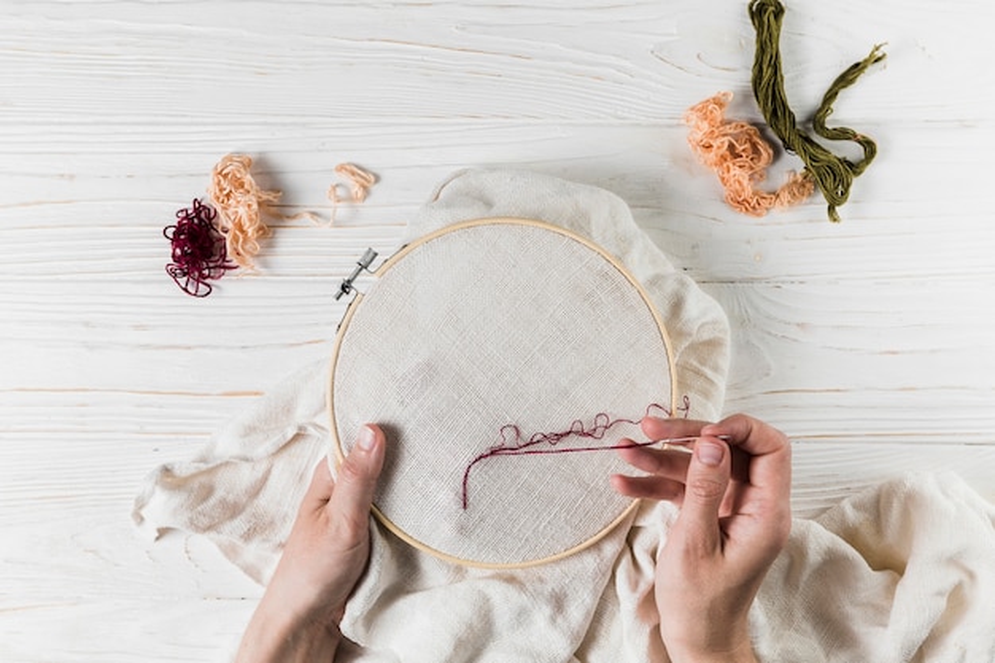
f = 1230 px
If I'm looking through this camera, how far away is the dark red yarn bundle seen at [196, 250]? About 69.3 cm.
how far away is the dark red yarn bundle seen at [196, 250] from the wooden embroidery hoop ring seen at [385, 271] About 13.7 cm.
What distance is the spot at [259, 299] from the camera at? About 70.4 cm.
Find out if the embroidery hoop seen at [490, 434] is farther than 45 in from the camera No.
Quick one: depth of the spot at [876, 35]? About 70.2 cm.
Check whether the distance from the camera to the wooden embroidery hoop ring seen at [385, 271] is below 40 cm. No.
